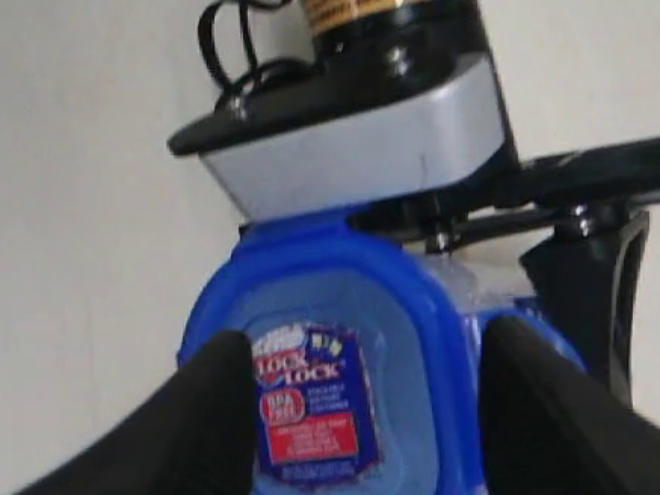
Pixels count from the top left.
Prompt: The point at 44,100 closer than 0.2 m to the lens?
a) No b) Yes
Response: a

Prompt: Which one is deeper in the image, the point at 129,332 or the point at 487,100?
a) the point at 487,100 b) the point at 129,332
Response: b

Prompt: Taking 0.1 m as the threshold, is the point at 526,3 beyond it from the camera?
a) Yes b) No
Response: a

